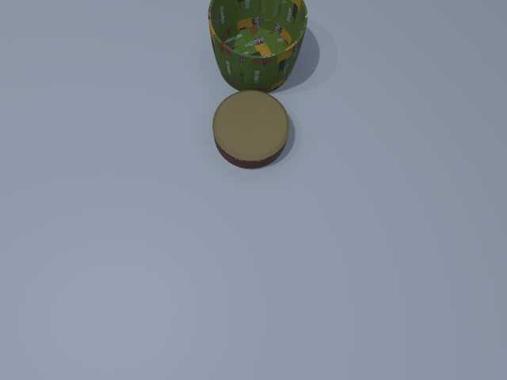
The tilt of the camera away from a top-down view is 16°.
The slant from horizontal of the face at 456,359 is 0°.
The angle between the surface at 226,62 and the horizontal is 88°.
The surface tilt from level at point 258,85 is 84°.
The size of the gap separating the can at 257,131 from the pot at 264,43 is 0.3 in.
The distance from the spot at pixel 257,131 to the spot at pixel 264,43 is 5.4 in.
